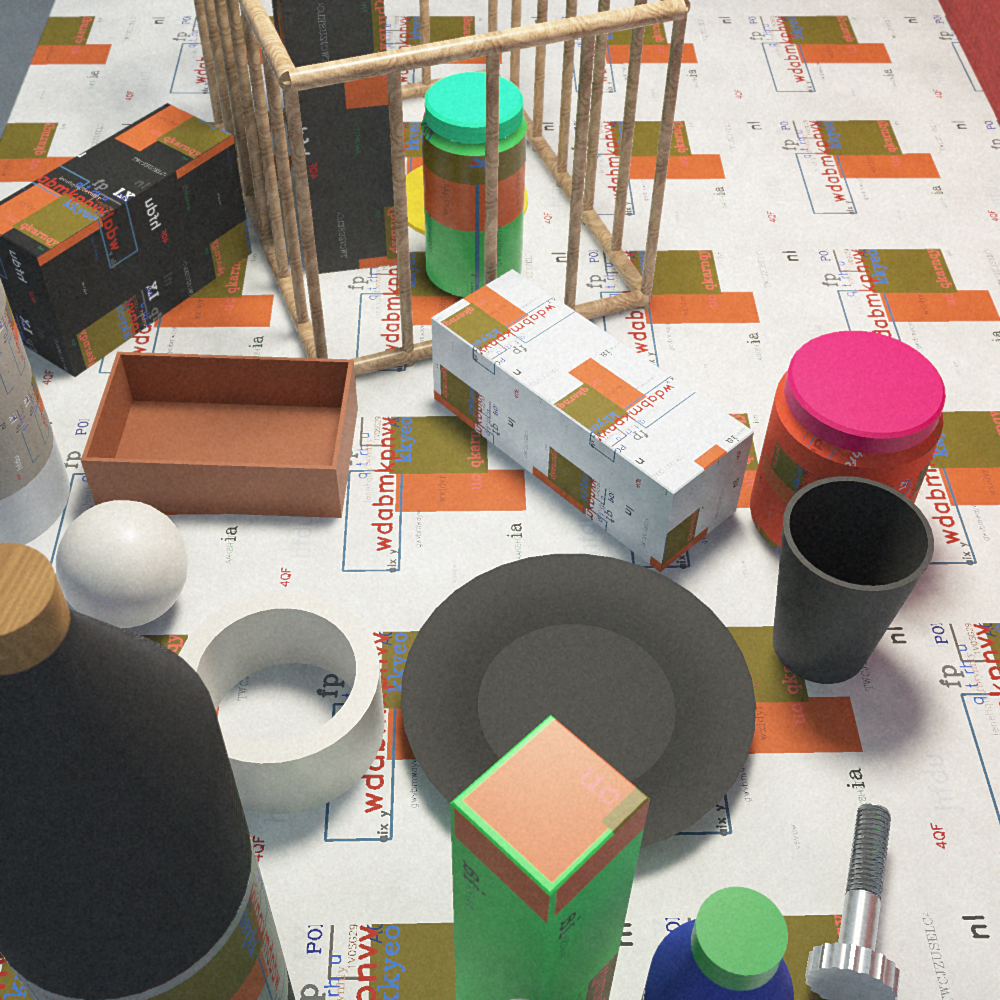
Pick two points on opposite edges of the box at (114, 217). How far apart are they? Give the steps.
Physical size ~ 11.1 cm
Edge pixels: (78, 155), (169, 310)
Size in pixels = sqrt((169 - 78)**2 + (310 - 155)**2) = 180 px
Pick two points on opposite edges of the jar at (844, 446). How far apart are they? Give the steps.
Physical size ~ 8.3 cm
Edge pixels: (767, 428), (928, 466)
Size in pixels = sqrt((928 - 767)**2 + (466 - 428)**2) = 165 px
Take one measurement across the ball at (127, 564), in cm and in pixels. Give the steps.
Physical size ~ 6.5 cm
Edge pixels: (61, 539), (183, 585)
Size in pixels = sqrt((183 - 61)**2 + (585 - 539)**2) = 130 px
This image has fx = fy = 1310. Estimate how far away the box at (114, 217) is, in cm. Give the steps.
Distance from the camera = focal length * physical size / size in pixels = 1310 * 11.1 / 180 = 80.8 cm
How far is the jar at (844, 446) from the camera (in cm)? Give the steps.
Distance from the camera = focal length * physical size / size in pixels = 1310 * 8.3 / 165 = 65.9 cm
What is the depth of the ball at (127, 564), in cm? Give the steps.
Distance from the camera = focal length * physical size / size in pixels = 1310 * 6.5 / 130 = 65.5 cm
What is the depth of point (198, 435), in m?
0.79
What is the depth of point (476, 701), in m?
0.67
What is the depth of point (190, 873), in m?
0.39
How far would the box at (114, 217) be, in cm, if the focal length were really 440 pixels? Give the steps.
Distance from the camera = focal length * physical size / size in pixels = 440 * 11.1 / 180 = 27.1 cm
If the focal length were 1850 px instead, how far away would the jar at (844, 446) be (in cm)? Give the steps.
Distance from the camera = focal length * physical size / size in pixels = 1850 * 8.3 / 165 = 93.1 cm
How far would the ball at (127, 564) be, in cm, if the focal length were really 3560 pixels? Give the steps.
Distance from the camera = focal length * physical size / size in pixels = 3560 * 6.5 / 130 = 178.0 cm
